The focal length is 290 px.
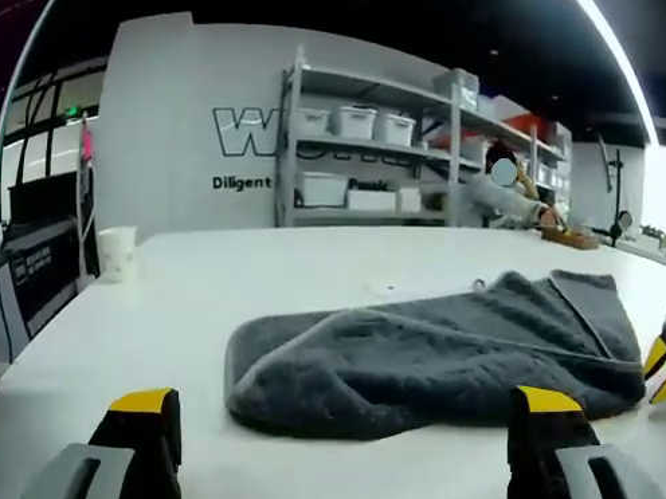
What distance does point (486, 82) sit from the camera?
3.093 metres

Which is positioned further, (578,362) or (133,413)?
(578,362)

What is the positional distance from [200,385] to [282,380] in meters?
0.078

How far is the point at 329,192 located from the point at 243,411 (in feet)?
7.403

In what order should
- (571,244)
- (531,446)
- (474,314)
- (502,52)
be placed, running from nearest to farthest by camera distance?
1. (531,446)
2. (474,314)
3. (571,244)
4. (502,52)

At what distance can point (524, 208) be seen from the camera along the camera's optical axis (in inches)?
52.72

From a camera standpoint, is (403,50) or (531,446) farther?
(403,50)

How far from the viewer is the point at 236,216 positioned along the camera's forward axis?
2454 millimetres

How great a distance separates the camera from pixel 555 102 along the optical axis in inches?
118.27

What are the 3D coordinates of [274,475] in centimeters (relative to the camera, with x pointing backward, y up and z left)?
(-11.3, -11.9, 3.3)

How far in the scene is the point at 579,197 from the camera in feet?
13.327

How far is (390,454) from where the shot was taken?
131 millimetres

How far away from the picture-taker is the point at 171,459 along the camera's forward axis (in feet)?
0.201

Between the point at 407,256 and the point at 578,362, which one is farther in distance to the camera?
the point at 407,256

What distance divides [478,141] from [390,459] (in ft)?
11.455

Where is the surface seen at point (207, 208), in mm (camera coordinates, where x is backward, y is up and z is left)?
(-2331, 372, 1108)

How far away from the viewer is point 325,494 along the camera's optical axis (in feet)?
0.339

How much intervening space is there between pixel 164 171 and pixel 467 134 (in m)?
3.466

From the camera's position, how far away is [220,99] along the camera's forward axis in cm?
215.0

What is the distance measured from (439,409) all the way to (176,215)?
2.545 meters

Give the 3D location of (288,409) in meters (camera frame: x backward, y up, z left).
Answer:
(-0.143, -0.091, 0.027)

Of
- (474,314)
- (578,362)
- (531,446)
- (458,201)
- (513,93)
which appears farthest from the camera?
(513,93)

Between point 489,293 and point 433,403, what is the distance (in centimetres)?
27.4
